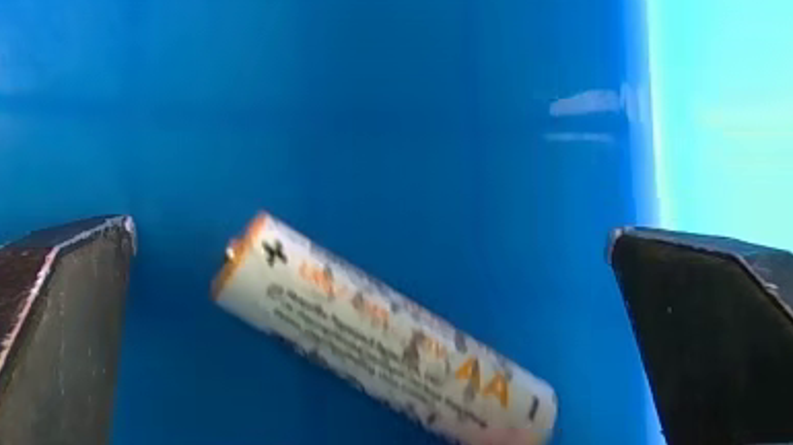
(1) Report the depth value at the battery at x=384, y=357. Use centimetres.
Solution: approx. 10.5 cm
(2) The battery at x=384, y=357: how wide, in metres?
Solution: approx. 0.013 m
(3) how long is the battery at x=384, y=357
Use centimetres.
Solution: approx. 5.1 cm
